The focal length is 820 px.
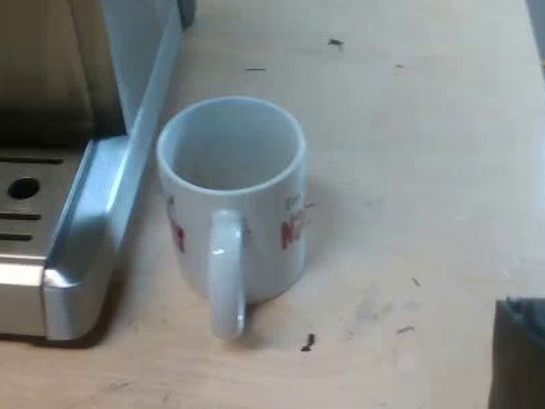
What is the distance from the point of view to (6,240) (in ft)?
1.488

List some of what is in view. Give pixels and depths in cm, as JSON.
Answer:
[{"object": "white mug", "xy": [234, 201], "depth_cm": 43.0}]

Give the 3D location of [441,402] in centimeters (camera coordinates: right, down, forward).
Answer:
(8.9, 10.5, 44.7)

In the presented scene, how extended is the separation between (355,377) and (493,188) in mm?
178

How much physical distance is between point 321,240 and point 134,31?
183 mm

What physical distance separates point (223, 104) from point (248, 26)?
24.1cm

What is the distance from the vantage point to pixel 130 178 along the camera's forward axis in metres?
0.516

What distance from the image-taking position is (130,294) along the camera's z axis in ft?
1.636

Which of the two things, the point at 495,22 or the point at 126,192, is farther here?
the point at 495,22

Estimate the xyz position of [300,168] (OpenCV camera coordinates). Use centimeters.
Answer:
(1.5, -2.0, 44.6)

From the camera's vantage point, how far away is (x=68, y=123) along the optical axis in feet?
1.704

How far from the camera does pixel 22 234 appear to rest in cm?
45.6

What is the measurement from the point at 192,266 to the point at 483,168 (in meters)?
0.221

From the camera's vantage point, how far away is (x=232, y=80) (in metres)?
0.648

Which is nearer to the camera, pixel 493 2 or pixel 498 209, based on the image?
pixel 498 209

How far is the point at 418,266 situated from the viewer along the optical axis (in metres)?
0.512

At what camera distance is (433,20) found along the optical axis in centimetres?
70.0

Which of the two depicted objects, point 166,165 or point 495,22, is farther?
point 495,22
